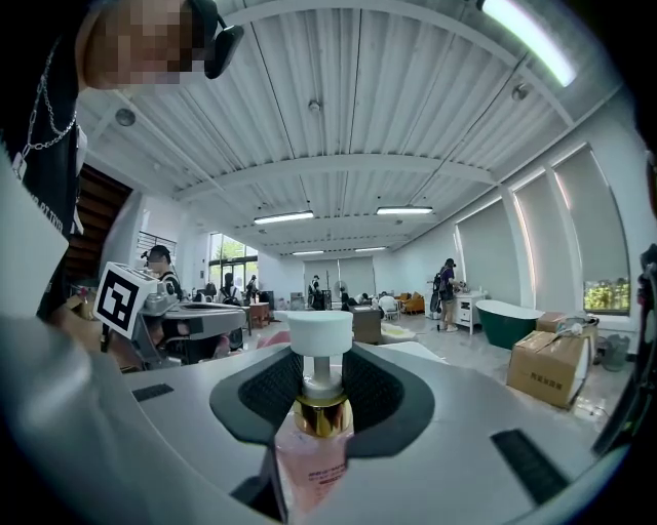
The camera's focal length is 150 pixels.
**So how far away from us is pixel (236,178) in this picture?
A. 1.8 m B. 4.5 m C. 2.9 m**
A. 1.8 m

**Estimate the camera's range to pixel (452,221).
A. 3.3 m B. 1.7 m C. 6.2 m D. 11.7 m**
A. 3.3 m

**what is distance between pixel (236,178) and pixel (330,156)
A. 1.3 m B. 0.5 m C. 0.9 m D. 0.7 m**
A. 1.3 m

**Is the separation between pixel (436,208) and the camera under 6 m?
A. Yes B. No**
A. Yes

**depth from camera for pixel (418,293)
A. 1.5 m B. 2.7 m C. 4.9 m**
C. 4.9 m

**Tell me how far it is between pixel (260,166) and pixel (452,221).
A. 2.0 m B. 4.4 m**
B. 4.4 m

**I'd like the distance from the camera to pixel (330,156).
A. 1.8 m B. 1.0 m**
A. 1.8 m

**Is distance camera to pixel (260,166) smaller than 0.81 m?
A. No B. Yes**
A. No

